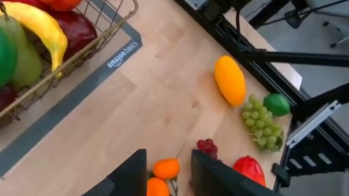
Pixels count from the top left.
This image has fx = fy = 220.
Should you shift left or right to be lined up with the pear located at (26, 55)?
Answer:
left
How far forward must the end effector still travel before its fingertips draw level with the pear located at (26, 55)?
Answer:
20.1 centimeters
